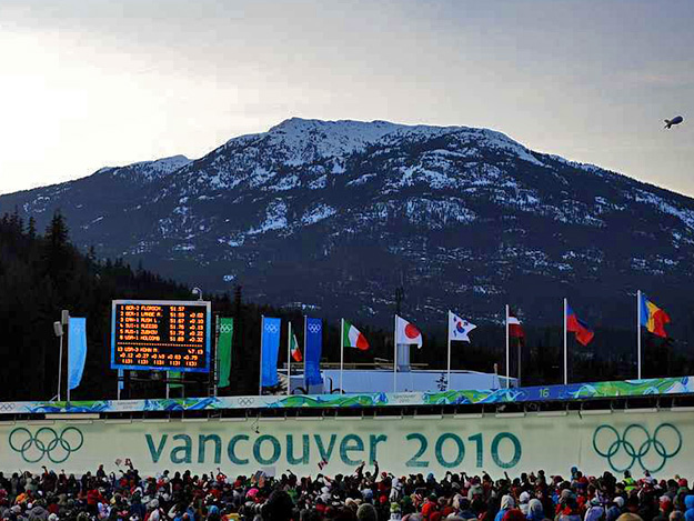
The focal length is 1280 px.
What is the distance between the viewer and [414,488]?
21594mm

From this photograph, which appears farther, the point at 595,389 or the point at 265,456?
the point at 265,456

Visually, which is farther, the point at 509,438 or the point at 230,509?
the point at 509,438

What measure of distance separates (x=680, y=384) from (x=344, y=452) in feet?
33.5

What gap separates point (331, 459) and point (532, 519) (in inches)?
747

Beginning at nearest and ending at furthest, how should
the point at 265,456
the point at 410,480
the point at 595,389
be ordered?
the point at 410,480
the point at 595,389
the point at 265,456

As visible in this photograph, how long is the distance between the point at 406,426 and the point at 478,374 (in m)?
40.2

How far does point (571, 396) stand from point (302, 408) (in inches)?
334

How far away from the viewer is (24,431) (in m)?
38.2

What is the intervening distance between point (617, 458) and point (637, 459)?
1.71 feet

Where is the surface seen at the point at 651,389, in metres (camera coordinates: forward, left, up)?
(27.13, -6.46, -2.74)

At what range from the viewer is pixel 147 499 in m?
23.5

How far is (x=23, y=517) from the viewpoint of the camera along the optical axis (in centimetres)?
2111

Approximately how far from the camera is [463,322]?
40127mm

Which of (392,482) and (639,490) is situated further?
(392,482)

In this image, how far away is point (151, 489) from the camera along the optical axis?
24.7 m

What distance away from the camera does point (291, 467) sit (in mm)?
34374

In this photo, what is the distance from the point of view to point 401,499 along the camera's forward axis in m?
19.5

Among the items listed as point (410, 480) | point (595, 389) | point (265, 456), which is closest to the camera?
point (410, 480)

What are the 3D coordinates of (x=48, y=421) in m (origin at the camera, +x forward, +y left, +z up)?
(38.03, 8.90, -4.80)

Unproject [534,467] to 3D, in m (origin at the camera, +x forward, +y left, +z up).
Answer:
(30.28, -4.45, -4.90)

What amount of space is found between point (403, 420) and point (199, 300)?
7653 mm

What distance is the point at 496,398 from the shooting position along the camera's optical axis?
30767 millimetres
